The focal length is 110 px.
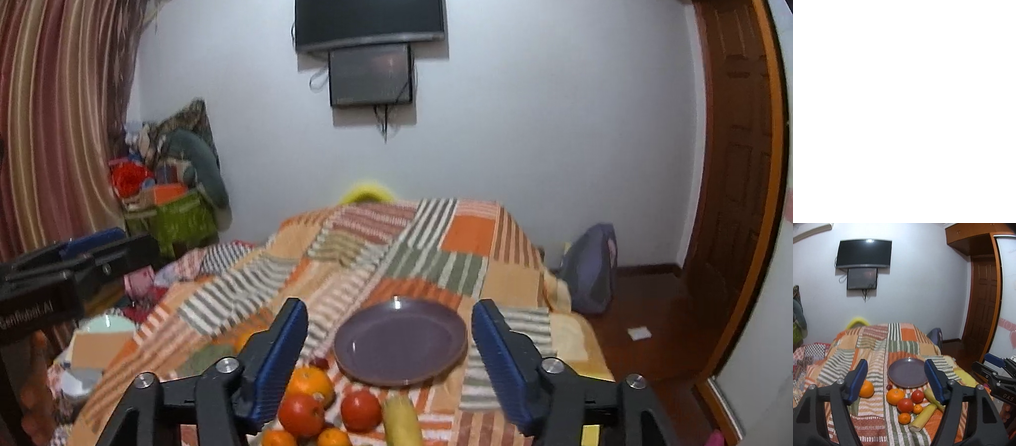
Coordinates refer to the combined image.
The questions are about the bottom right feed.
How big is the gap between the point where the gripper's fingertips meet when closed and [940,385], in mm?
68

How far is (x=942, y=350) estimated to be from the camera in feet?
6.09

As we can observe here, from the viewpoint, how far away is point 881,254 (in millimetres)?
1070

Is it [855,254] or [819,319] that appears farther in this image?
[819,319]

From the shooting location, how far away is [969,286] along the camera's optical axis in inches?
70.18

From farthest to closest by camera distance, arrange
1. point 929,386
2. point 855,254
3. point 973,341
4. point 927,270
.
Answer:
point 973,341 > point 927,270 > point 855,254 > point 929,386

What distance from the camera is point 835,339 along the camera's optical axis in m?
0.67

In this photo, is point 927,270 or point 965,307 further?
point 965,307

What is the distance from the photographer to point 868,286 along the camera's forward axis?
3.891ft

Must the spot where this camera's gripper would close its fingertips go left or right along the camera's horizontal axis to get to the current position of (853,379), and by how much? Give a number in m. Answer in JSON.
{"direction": "left", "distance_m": 0.033}

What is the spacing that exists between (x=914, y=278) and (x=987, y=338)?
5.602 feet

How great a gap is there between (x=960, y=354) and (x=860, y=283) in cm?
203.1

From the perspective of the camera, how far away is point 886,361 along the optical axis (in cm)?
52.8

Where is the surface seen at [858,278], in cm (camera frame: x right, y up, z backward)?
(-55.9, 70.1, -110.1)

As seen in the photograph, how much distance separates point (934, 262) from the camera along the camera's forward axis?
1418mm

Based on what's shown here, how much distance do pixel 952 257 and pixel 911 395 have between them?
7.341 ft

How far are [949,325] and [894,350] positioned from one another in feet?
5.76

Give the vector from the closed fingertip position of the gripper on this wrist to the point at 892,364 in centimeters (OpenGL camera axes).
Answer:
(-4.8, -11.0, -36.3)

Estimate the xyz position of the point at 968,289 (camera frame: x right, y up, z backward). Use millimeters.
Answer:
(1412, 965, -1849)

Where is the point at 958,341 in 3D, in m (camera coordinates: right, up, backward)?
(1.275, -0.167, -2.256)

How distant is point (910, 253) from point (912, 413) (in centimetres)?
176.3

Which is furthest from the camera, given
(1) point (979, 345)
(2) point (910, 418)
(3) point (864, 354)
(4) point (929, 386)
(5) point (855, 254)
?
(1) point (979, 345)

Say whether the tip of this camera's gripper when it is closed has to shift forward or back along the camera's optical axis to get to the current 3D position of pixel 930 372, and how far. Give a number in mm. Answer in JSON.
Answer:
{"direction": "back", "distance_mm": 33}

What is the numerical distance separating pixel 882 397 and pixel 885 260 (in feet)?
4.75

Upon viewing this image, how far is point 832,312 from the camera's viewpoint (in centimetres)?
119.4

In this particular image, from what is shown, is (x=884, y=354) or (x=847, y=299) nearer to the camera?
(x=884, y=354)

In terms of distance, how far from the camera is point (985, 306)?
1.53 meters
